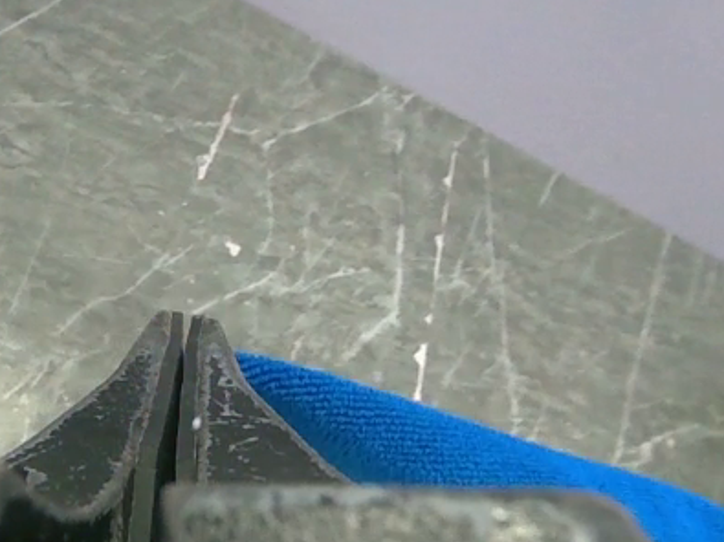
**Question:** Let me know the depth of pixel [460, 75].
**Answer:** About 80.0 cm.

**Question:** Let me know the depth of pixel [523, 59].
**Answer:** About 77.5 cm.

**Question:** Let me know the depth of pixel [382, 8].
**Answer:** About 75.0 cm.

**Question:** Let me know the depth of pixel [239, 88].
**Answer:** About 69.5 cm.

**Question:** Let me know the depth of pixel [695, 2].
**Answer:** About 70.7 cm.

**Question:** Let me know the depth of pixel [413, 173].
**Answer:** About 75.9 cm.

